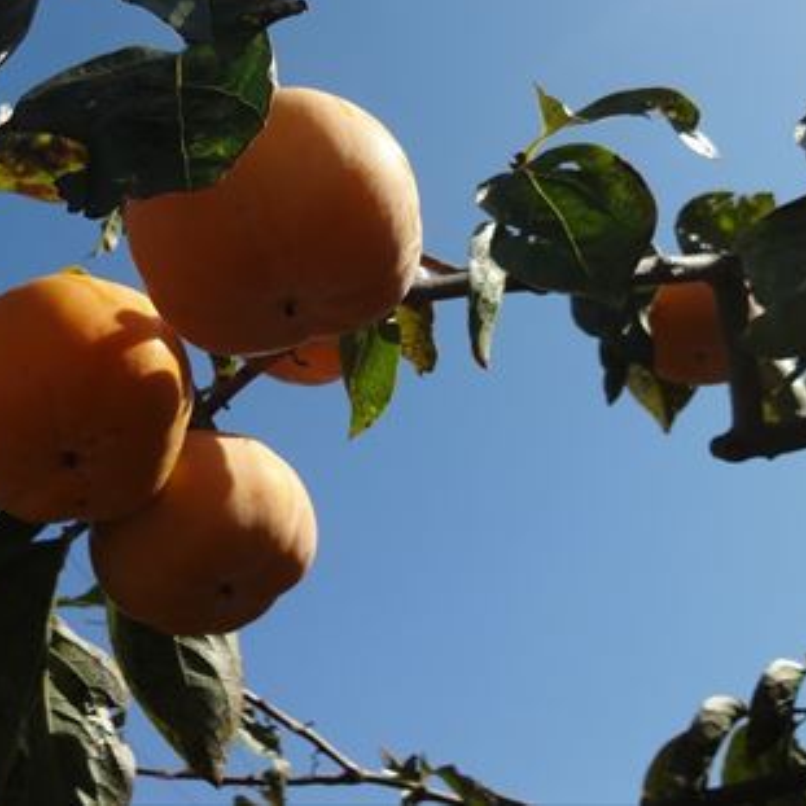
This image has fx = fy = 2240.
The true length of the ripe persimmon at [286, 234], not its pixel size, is 72 mm.
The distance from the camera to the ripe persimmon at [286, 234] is 550 mm.
